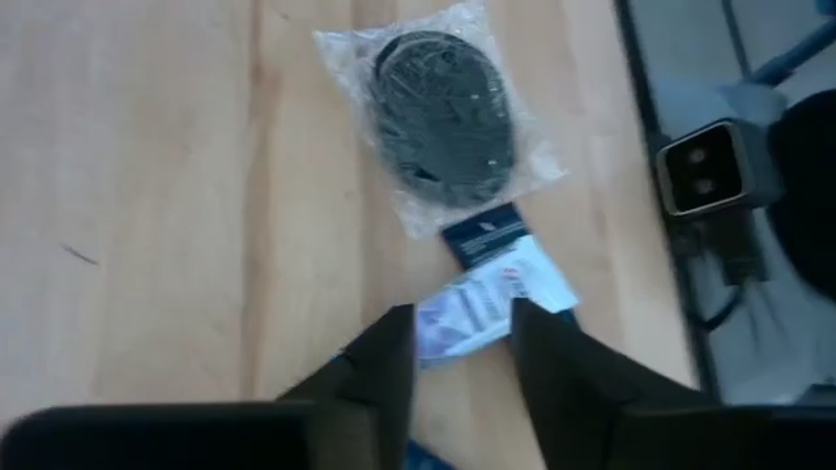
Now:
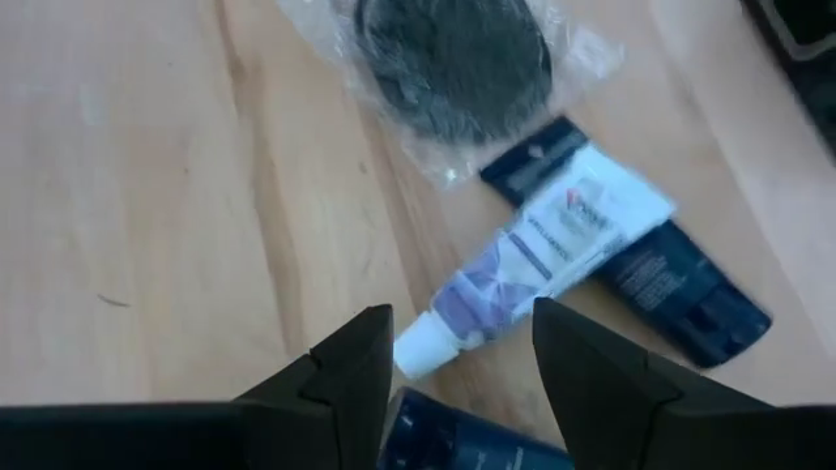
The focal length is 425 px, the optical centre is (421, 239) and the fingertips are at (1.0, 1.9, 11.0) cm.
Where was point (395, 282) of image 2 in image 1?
[352, 305]
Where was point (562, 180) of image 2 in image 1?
[504, 257]
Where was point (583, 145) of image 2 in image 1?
[522, 232]
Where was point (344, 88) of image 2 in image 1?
[349, 124]
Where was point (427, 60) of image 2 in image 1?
[425, 127]
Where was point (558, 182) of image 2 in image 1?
[501, 257]
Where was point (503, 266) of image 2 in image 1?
[449, 313]
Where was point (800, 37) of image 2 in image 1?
[676, 202]
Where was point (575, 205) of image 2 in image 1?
[510, 279]
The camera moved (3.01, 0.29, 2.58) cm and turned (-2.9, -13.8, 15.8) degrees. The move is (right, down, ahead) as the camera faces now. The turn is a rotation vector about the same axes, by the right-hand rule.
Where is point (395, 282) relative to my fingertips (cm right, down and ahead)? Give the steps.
Match in image 1: (352, 305)
Lens distortion: small
With the camera's turn undone = (352, 305) rotated by (2.9, 13.8, -15.8) degrees = (471, 285)
Shift in x = 471 − 395 = 76 px
Pixels from centre = 471 − 421 = 50 px
Depth = (focal length × move right − pixels from centre × move ahead) / shift = (425 × 3.01 − 50 × 2.58) / 76 = (1279.25 − 129) / 76 = 1150.25 / 76 = 15.1 cm
Right of the camera = (x − centre x) × depth / focal length = (395 − 421) × 15.1 / 425 = -0.9 cm
Down from the camera = (y − centre y) × depth / focal length = (282 − 239) × 15.1 / 425 = 1.5 cm
From the fingertips = (right, down, depth) − fingertips = (-0.9, 1.5, 15.1) − (1.0, 1.9, 11.0) = (-1.9, -0.4, 4.1) cm
Between the fingers? no
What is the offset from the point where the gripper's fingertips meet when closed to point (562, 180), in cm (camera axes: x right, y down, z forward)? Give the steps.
Match in image 1: (504, 257)
Lens distortion: small
With the camera's turn undone = (504, 257) rotated by (2.9, 13.8, -15.8) degrees = (615, 196)
Shift in x = 615 − 562 = 53 px
Pixels from centre = 615 − 421 = 194 px
Depth = (focal length × move right − pixels from centre × move ahead) / shift = (425 × 3.01 − 194 × 2.58) / 53 = (1279.25 − 500.52) / 53 = 778.73 / 53 = 14.7 cm
Right of the camera = (x − centre x) × depth / focal length = (562 − 421) × 14.7 / 425 = 4.9 cm
Down from the camera = (y − centre y) × depth / focal length = (180 − 239) × 14.7 / 425 = -2.0 cm
From the fingertips = (right, down, depth) − fingertips = (4.9, -2.0, 14.7) − (1.0, 1.9, 11.0) = (3.9, -3.9, 3.7) cm
Between the fingers? no
